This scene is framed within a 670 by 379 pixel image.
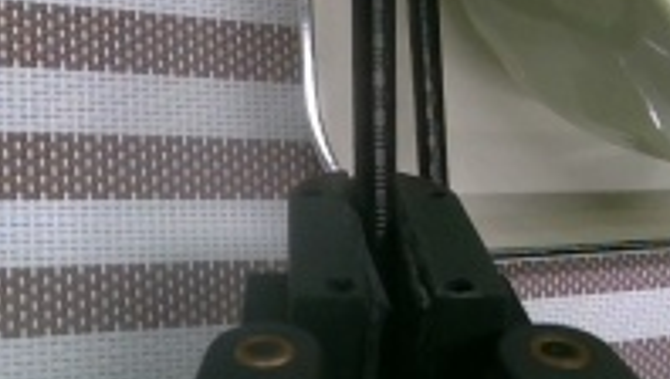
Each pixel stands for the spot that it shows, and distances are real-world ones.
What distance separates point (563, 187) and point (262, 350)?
108mm

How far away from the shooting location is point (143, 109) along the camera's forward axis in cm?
12.9

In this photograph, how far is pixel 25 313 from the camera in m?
0.117

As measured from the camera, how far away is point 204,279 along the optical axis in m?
0.131

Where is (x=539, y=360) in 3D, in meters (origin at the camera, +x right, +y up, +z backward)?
(0.020, -0.017, -0.073)

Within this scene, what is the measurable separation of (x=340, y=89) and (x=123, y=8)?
0.042 m

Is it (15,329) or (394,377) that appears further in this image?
(15,329)

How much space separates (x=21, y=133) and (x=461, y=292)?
80 mm

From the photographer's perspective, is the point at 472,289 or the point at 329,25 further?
the point at 329,25

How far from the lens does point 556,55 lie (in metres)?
0.122

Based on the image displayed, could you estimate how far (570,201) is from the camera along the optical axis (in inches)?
6.36

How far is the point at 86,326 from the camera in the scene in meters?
0.121

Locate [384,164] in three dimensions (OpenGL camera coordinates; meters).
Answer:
(0.006, 0.003, -0.096)

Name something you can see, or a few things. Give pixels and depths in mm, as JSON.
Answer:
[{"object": "thin black chopsticks", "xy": [387, 1], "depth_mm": 91}]

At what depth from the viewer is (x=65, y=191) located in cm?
12.2

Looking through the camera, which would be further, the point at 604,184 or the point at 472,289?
the point at 604,184

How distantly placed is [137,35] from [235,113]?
23 millimetres

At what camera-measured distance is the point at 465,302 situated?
0.258ft
